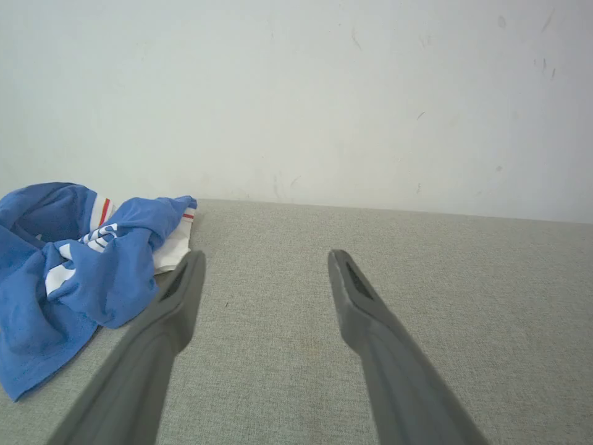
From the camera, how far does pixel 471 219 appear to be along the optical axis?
0.449 m

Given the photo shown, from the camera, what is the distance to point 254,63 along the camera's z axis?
1.628 ft

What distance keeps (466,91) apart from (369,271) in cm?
36.0

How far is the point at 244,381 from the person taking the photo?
21.7cm

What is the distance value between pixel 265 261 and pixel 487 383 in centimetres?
22.3

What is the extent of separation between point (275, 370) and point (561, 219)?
0.633 metres

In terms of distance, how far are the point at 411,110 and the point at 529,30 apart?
0.183 metres

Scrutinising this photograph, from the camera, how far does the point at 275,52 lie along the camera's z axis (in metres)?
0.485

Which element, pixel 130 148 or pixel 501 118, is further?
pixel 130 148

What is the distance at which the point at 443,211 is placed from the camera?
0.594 meters

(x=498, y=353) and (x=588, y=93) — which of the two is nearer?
(x=498, y=353)

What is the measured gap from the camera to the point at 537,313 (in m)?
0.274

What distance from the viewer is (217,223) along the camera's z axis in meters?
0.419

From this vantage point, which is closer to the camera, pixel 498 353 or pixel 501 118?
pixel 498 353

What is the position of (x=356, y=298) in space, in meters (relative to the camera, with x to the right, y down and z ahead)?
(0.016, 0.021, 0.083)

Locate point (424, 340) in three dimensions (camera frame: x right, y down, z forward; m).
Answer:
(0.104, 0.096, 0.247)

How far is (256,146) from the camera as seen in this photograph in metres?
0.565
